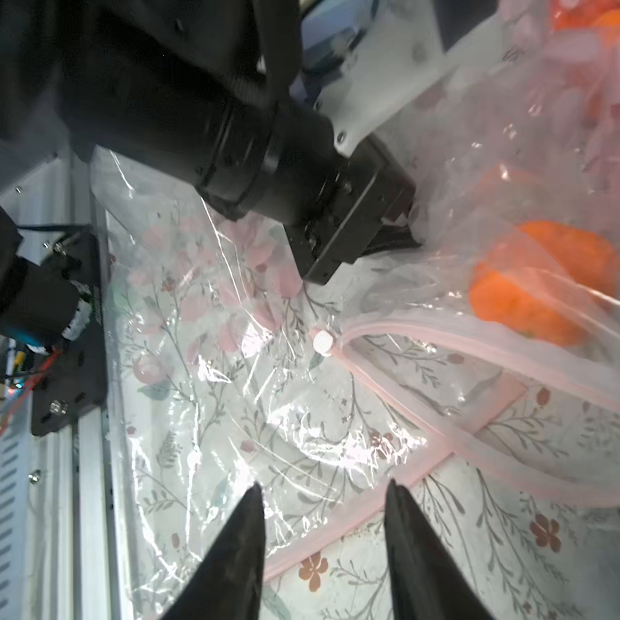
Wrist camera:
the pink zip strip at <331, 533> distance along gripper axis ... 6.3 centimeters
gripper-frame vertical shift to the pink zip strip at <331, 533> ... 11.0 centimeters down
